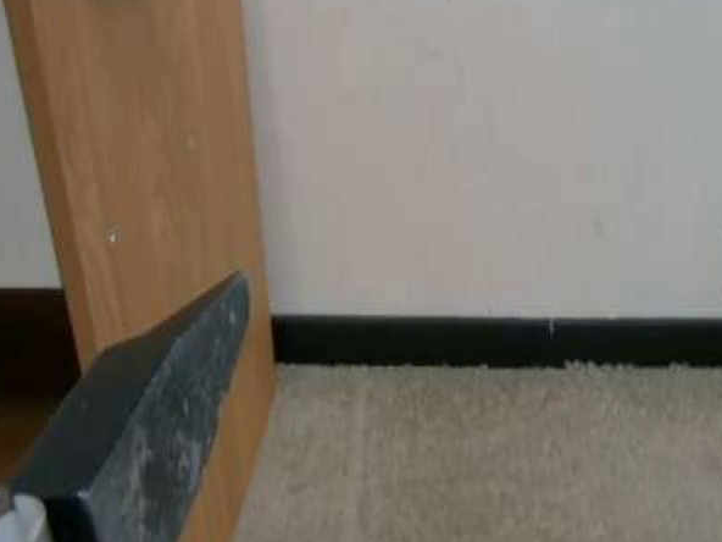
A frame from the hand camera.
- Using depth, how far is the surface at (618, 37) from the surface at (698, 205)? No need to be exact.
- 20 centimetres
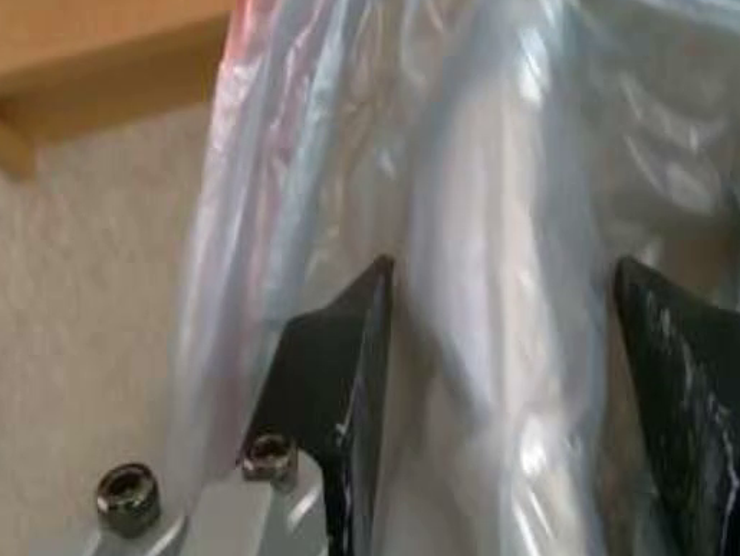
- Using depth, how far is the surface at (30, 357) from the surface at (114, 155)? No need to be exact.
- 10 centimetres
